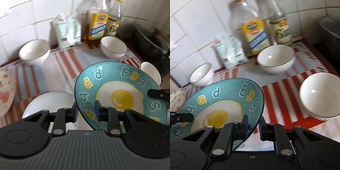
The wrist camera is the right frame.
please estimate depth for the crinkled plastic packet at x=229, y=50
[A] 7.0 inches
[B] 11.0 inches
[C] 4.4 inches
[D] 17.4 inches
Answer: [D]
Please report the distance between the lens and the tabletop at x=279, y=92.
[A] 18.8 inches
[B] 13.0 inches
[C] 8.9 inches
Answer: [B]
Quick one: depth of the spot at x=220, y=23?
[A] 15.3 inches
[B] 8.0 inches
Answer: [A]
The spot at x=264, y=157 closer than the spot at x=307, y=70?
[A] No
[B] Yes
Answer: [B]
